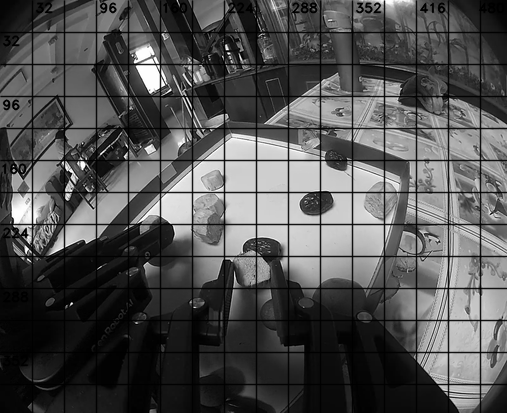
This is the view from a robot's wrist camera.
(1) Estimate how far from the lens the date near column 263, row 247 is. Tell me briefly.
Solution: Around 137 millimeters.
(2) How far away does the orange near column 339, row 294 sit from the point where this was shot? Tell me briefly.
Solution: Somewhere near 93 millimeters.
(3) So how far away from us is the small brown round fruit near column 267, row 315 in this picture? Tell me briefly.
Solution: It's roughly 105 millimeters from the lens.
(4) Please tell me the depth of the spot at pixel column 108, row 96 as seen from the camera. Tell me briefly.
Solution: 2967 millimeters or so.
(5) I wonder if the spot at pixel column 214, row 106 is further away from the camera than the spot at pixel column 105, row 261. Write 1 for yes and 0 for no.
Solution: 1
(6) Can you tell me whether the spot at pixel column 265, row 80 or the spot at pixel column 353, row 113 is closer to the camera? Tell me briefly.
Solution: The spot at pixel column 353, row 113 is in front.
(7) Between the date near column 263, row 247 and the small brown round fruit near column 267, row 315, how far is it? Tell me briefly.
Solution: My estimate is 48 millimeters.
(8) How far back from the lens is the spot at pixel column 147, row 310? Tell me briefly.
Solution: Its depth is about 142 millimeters.
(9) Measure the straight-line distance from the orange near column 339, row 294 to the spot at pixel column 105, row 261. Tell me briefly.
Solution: Somewhere around 154 millimeters.
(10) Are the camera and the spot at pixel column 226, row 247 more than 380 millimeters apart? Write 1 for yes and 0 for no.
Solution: 0
